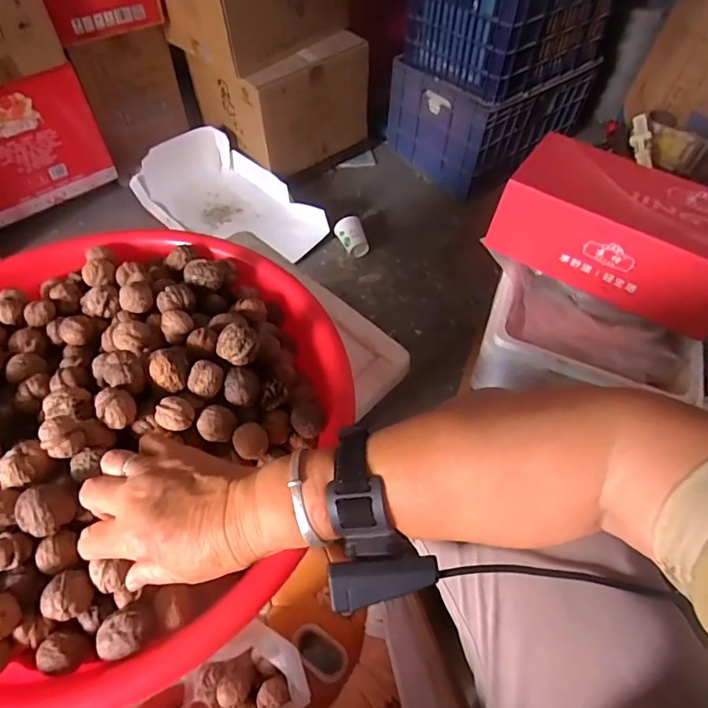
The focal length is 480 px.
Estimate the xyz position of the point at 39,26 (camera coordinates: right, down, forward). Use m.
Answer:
(-0.657, -0.685, 1.014)

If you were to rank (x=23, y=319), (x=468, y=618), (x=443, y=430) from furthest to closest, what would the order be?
(x=23, y=319), (x=468, y=618), (x=443, y=430)

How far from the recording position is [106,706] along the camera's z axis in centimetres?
31.0

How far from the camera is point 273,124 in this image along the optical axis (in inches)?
47.21

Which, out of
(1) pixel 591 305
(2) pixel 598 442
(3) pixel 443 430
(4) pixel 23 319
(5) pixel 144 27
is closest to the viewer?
(2) pixel 598 442

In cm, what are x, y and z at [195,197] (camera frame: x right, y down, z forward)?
(-42.9, -42.3, 131.1)

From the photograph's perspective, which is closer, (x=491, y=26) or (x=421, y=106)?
(x=491, y=26)

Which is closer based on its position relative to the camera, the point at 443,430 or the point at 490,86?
the point at 443,430

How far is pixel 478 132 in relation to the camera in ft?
3.881

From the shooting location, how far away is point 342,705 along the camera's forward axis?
457 millimetres

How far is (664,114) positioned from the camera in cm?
125.1

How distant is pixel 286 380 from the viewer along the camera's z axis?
1.562ft

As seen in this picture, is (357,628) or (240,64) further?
(240,64)

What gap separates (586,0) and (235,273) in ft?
3.710

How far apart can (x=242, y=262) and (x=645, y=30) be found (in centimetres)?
139.0

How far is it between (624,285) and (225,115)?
3.751 feet

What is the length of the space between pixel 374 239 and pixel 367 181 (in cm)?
25.7

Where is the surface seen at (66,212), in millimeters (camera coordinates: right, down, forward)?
(-757, -373, 1277)

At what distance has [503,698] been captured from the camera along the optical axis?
35.4 centimetres

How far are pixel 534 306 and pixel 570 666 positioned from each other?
38.6cm

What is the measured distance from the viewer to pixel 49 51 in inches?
41.38

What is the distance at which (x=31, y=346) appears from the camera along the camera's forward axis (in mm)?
489

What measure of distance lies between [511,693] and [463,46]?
4.058 feet
